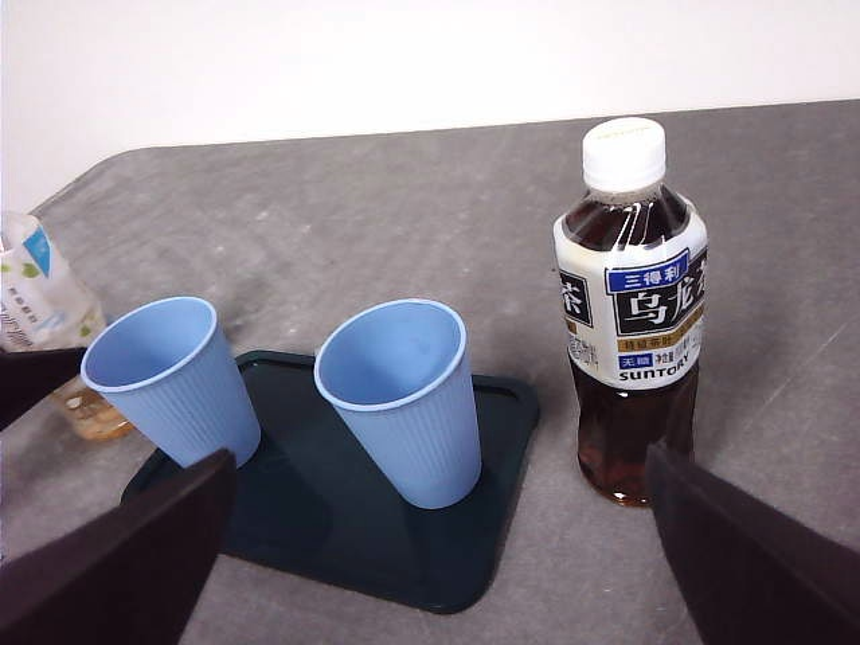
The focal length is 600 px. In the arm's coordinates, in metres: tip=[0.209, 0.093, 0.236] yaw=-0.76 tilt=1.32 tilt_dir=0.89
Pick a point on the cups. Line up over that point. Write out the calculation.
Cups: at (168, 378)
Going straight down, the gripper lands: below the picture
Offset right in the picture ≈ -0.185 m
Offset up in the picture ≈ 0.177 m
Picture right, in the arm's axes = (cos(yaw), sin(yaw)) = (cos(-0.76), sin(-0.76)) = (0.725, -0.689)
Picture up, in the arm's axes = (-sin(yaw), cos(yaw)) = (0.689, 0.725)
Move = offset right × picture right + offset up × picture up = -0.185 × (0.725, -0.689) + 0.177 × (0.689, 0.725) = (-0.012, 0.256) m
Goal = tip + move = (0.209, 0.093) + (-0.012, 0.256) = (0.197, 0.349) m
Distance to move = √((-0.012)² + 0.256²) = 0.256 m
Lined up to begin with (within 0.02 m)? 0.256 ≥ 0.02, so no
